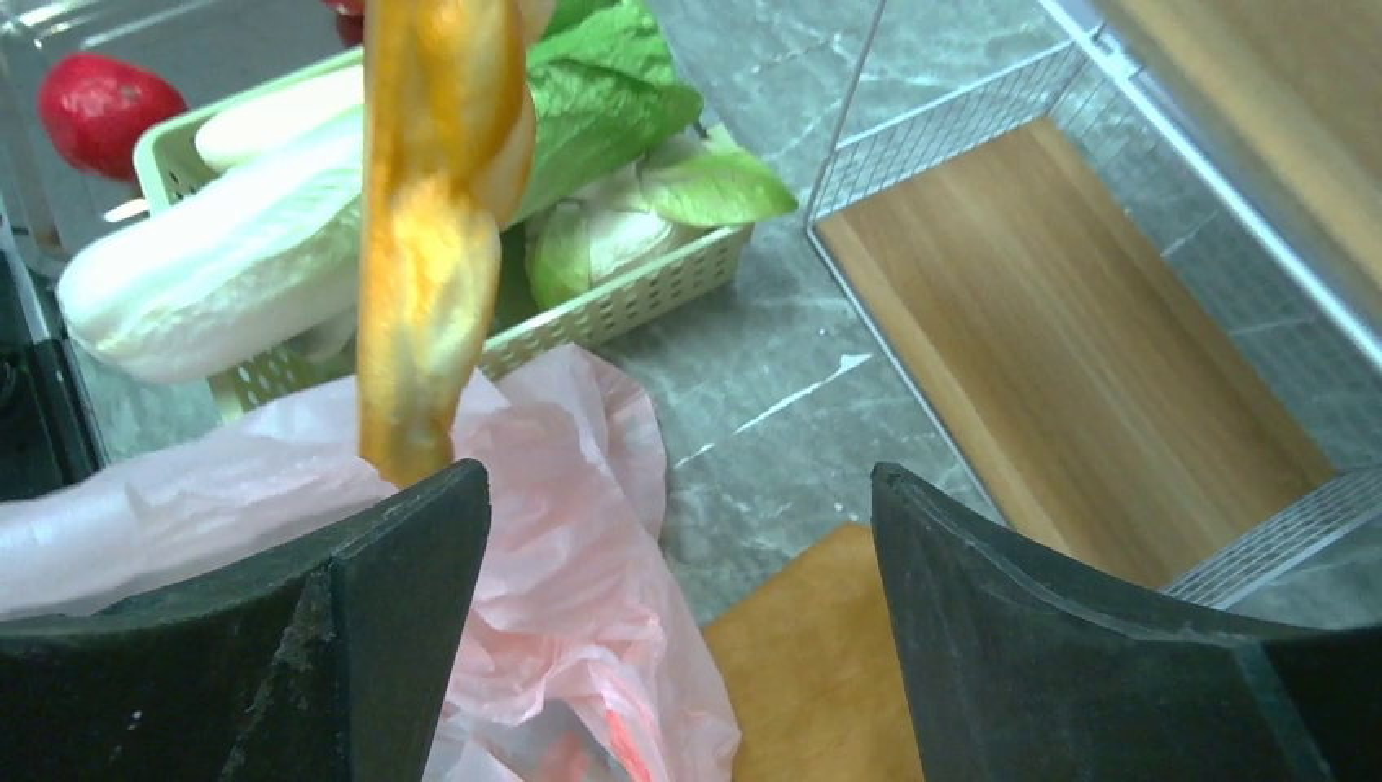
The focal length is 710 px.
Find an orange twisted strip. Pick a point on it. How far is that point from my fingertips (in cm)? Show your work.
Where the fingertips would meet: at (676, 476), depth ≈ 14.9 cm
Orange twisted strip: at (434, 212), depth ≈ 12.0 cm
Forward = object depth - fingertip depth = 12.0 - 14.9 = -2.9 cm
Right of the fingertips ≈ -4.0 cm
Down from the fingertips ≈ -4.8 cm
Distance = √(forward² + right² + down²) = √((-2.9)² + (-4.0)² + (-4.8)²) = 6.9 cm
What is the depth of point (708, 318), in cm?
45.0
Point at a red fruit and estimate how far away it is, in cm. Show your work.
Location: (98, 108)
Edge pixels: (67, 161), (135, 65)
Apparent span = √((135 - 67)² + (161 - 65)²) = 118 px
Physical span ≈ 7.1 cm
Distance = focal length × physical span / apparent span = 710 × 7.1 / 118 = 42.7 cm
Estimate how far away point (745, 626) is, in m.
0.38
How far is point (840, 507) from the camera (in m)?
0.41
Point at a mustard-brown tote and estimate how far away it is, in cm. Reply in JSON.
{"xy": [807, 652], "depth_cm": 35.9}
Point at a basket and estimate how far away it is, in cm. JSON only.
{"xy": [636, 294], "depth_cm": 39.6}
